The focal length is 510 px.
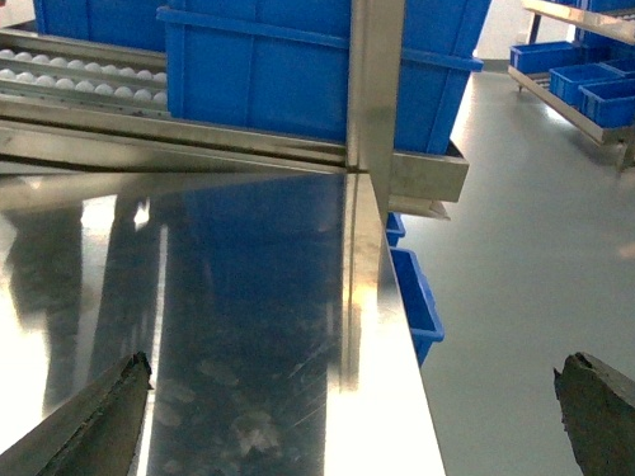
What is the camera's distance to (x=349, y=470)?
311 mm

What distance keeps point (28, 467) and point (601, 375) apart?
0.091 m

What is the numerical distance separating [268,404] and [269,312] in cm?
11.1

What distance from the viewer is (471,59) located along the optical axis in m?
0.743

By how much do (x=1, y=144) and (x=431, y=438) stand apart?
2.372ft

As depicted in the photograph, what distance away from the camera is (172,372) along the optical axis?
1.267 ft

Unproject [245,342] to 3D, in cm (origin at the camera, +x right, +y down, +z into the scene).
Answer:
(-6.0, 8.7, 41.9)

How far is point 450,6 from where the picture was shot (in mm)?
720

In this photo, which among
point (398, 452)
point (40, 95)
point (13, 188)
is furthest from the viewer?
point (40, 95)

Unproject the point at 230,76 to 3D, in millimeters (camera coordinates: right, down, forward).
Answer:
(-133, -246, 775)

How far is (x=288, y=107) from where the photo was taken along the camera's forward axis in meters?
0.796

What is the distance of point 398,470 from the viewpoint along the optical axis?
31.2 centimetres

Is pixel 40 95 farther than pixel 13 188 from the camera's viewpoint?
Yes

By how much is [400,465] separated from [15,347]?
0.319 metres

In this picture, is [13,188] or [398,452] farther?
[13,188]

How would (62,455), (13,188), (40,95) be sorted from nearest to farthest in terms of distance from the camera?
(62,455), (13,188), (40,95)

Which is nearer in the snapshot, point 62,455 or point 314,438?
point 62,455

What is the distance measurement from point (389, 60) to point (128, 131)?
1.314ft

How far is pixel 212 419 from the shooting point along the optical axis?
1.133ft

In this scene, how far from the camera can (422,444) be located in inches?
12.99

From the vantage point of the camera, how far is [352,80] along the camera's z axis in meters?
0.686

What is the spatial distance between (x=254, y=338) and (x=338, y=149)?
1.427 ft

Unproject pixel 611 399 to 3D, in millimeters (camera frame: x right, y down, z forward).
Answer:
(48, 26, 82)
